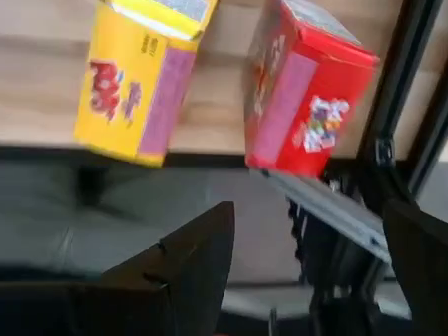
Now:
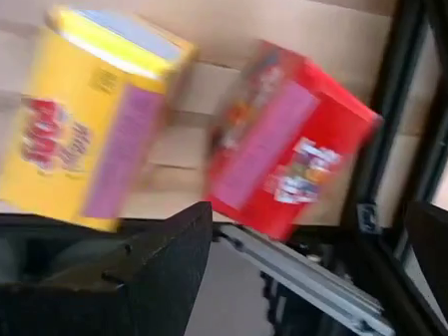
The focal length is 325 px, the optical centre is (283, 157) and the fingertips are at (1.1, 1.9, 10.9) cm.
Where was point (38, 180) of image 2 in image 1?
[105, 128]
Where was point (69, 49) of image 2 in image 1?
[119, 19]
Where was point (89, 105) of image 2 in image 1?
[137, 65]
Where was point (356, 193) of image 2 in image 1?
[375, 128]
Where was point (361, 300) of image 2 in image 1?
[372, 221]
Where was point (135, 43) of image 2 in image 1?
[169, 7]
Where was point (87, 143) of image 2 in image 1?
[138, 96]
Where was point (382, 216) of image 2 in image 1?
[398, 150]
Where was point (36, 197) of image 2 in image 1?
[104, 141]
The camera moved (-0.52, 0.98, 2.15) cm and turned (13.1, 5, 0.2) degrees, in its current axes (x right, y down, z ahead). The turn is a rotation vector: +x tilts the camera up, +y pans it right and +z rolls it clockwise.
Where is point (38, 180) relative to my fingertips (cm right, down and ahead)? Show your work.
In image 1: (105, 128)
Lens distortion: small
With the camera's turn undone = (105, 128) rotated by (-13.1, -5, -0.2) degrees = (65, 204)
Parallax in x = 65 − 38 = 27 px
Pixels from centre = 65 − 283 = -218 px
Depth = (focal length × move right − pixels from centre × move ahead) / parallax = (325 × (-0.52) − (-218) × 2.15) / 27 = (-169 − (-468.7)) / 27 = 299.7 / 27 = 11.1 cm
Right of the camera = (x − centre x) × depth / focal length = (38 − 283) × 11.1 / 325 = -8.4 cm
Down from the camera = (y − centre y) × depth / focal length = (180 − 157) × 11.1 / 325 = 0.8 cm
From the fingertips = (right, down, depth) − fingertips = (-8.4, 0.8, 11.1) − (1.1, 1.9, 10.9) = (-9.5, -1.1, 0.2) cm
Is that point where the fingertips would close? no
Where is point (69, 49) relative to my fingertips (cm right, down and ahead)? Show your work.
In image 1: (119, 19)
Lens distortion: small
With the camera's turn undone = (119, 19) rotated by (-13.1, -5, -0.2) degrees = (94, 97)
Parallax in y = 97 − 49 = 48 px
Pixels from centre = 97 − 157 = -60 px
Depth = (focal length × move down − pixels from centre × move ahead) / parallax = (325 × 0.98 − (-60) × 2.15) / 48 = (318.5 − (-129)) / 48 = 447.5 / 48 = 9.3 cm
Right of the camera = (x − centre x) × depth / focal length = (69 − 283) × 9.3 / 325 = -6.1 cm
Down from the camera = (y − centre y) × depth / focal length = (49 − 157) × 9.3 / 325 = -3.1 cm
From the fingertips = (right, down, depth) − fingertips = (-6.1, -3.1, 9.3) − (1.1, 1.9, 10.9) = (-7.2, -5.0, -1.6) cm
Is that point where the fingertips would close? no
